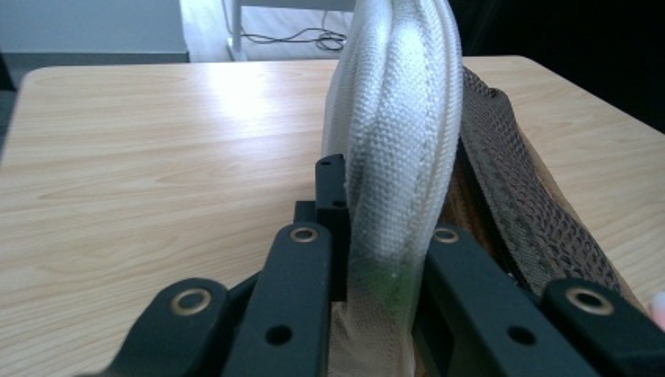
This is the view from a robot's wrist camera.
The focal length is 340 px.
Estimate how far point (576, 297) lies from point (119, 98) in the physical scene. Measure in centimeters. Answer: About 40.1 cm apart.
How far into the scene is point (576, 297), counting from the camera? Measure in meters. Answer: The camera is 0.060 m from point (576, 297).
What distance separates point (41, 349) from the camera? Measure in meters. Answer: It's about 0.175 m away.
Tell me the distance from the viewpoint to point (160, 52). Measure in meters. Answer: Looks like 1.514 m.
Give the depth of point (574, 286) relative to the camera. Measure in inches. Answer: Point (574, 286) sits about 2.4 in away.
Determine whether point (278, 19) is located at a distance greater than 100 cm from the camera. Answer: yep
